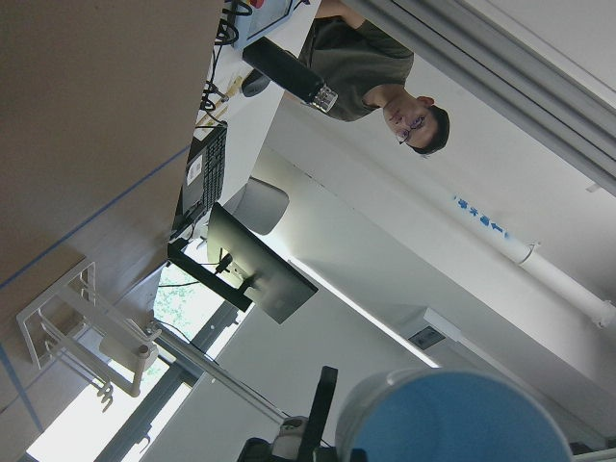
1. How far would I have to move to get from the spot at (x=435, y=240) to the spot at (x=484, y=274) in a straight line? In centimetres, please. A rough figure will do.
Looks like 33cm.
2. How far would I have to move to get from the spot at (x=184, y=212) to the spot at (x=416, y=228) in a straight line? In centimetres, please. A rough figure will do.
Looks like 166cm.
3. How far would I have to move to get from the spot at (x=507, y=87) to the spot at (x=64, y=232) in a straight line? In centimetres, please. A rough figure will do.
Looks like 56cm.
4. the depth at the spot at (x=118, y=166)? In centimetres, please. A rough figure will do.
It's 61cm away.
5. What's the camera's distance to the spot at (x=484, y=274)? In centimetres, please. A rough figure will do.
Around 250cm.
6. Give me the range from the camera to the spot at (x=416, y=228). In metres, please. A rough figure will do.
It's 2.50m away.
